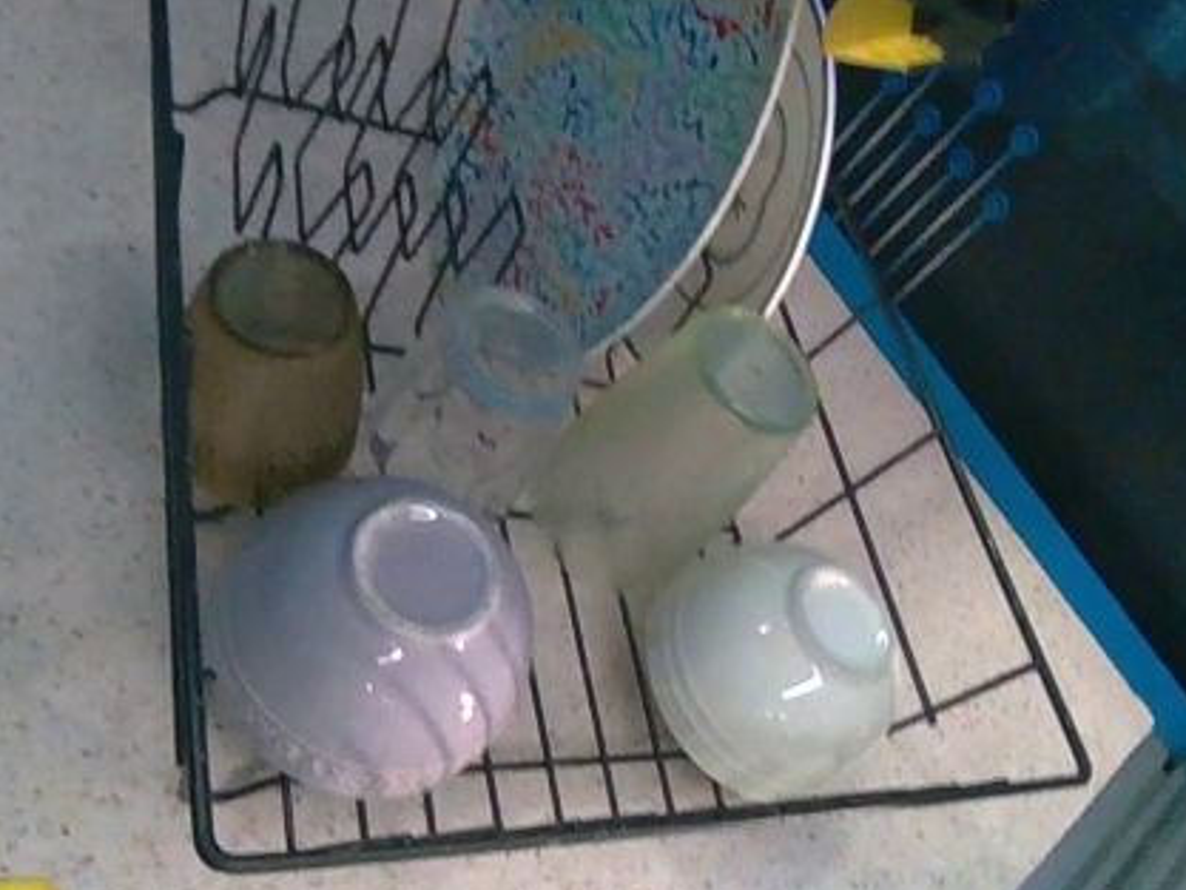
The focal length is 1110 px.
1. If the wrist camera were rolled a half turn about its viewing axis before the shot, which side of the brown cup seen at (277, 365) would the pale cup seen at (678, 413) appear on, left or right?
Left
2. Which edge of the photo, right or left, is the brown cup seen at (277, 365) nearer to?
Left
3. After turning this image 90 degrees to the right, is the white bowl seen at (772, 661) in the top or bottom half?
Bottom
4. If the lilac bowl seen at (374, 632) were pushed sideways toward the image's middle, would it go right or left?
Right
